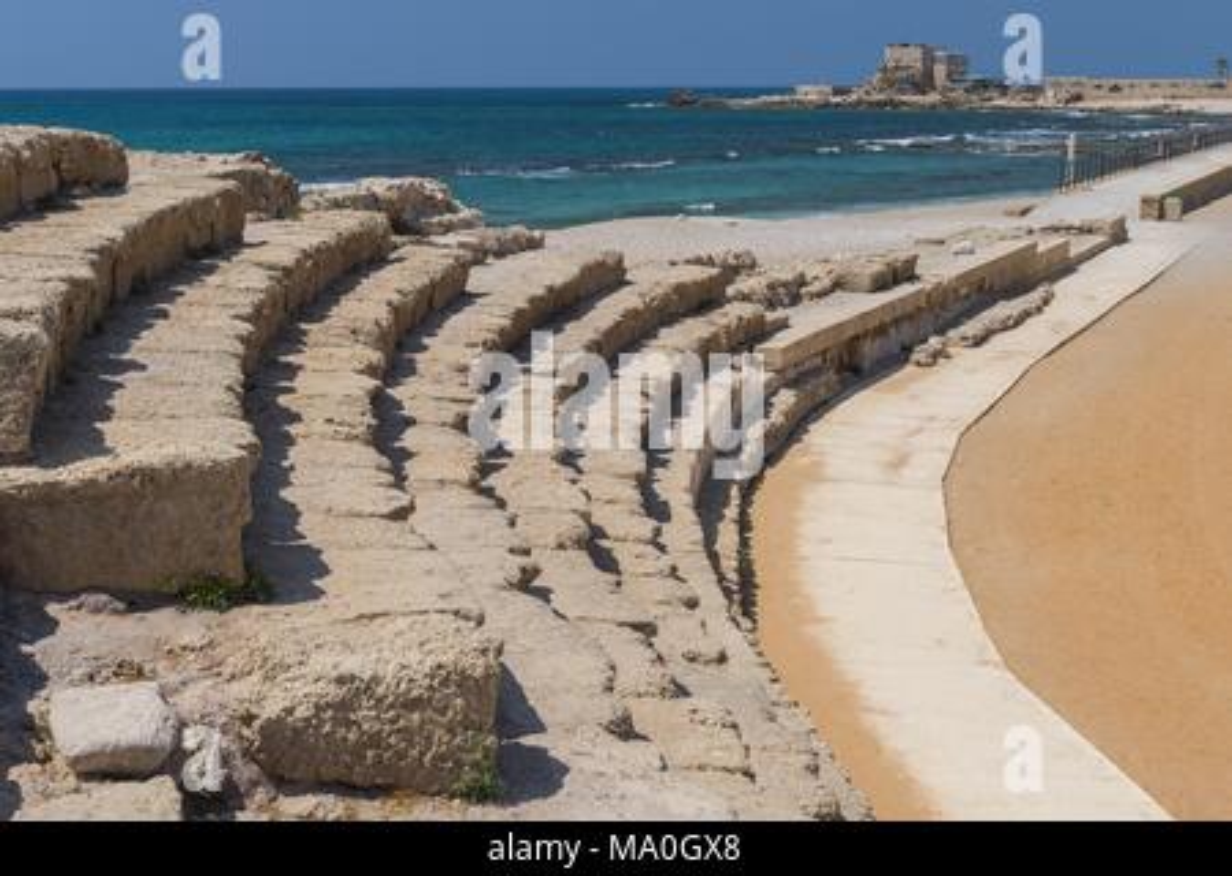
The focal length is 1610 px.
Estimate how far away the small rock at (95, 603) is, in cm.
557.2
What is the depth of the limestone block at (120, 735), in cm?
452.3
